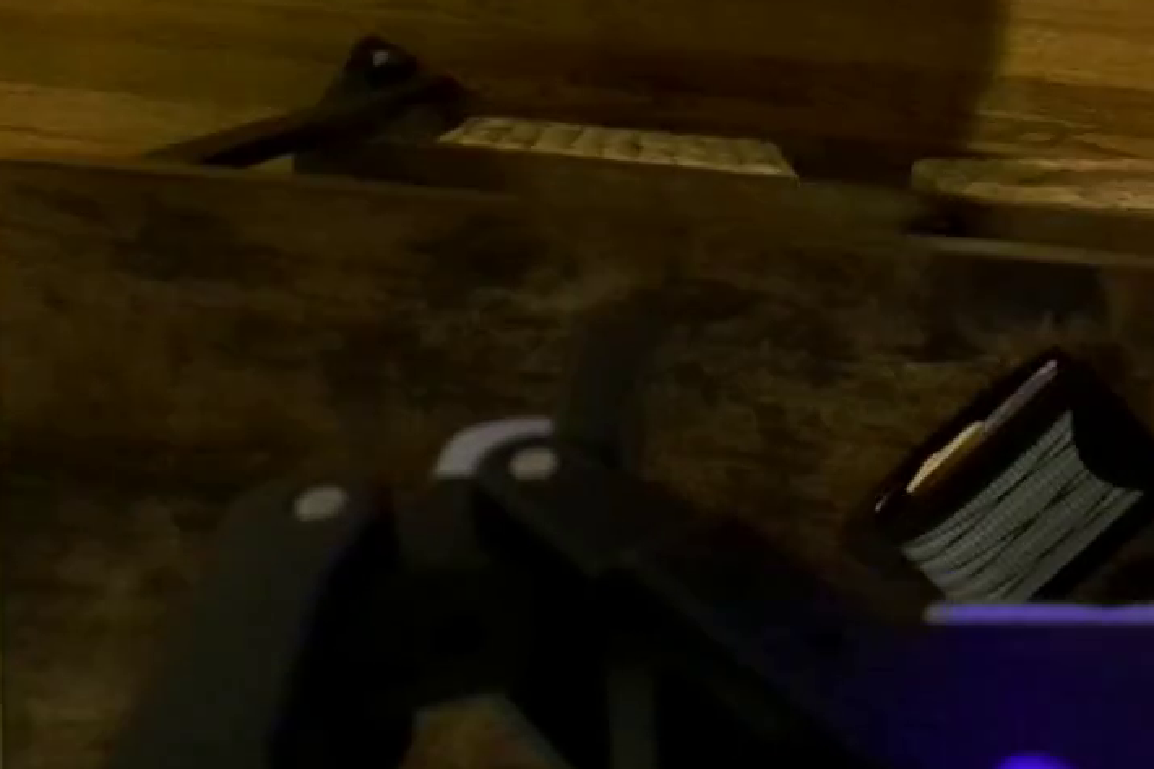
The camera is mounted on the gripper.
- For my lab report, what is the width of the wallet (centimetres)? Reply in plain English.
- It's about 11.3 cm across.
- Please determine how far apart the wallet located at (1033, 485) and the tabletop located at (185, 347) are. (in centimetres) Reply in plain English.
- Roughly 36.0 cm.
